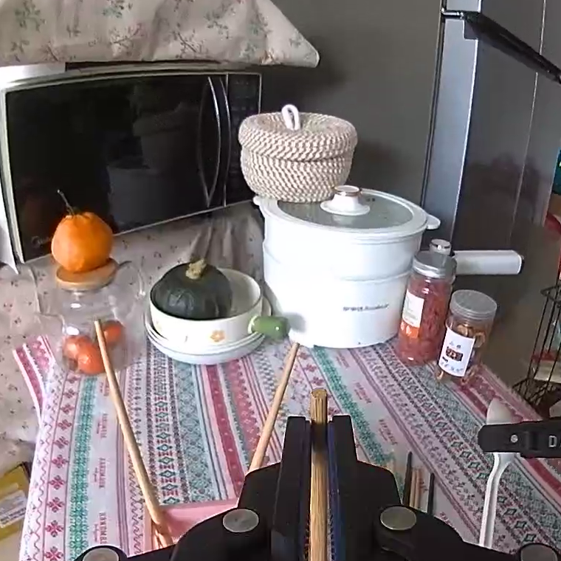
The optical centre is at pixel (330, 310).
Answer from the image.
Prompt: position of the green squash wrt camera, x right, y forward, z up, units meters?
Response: (-0.163, 0.559, 0.030)

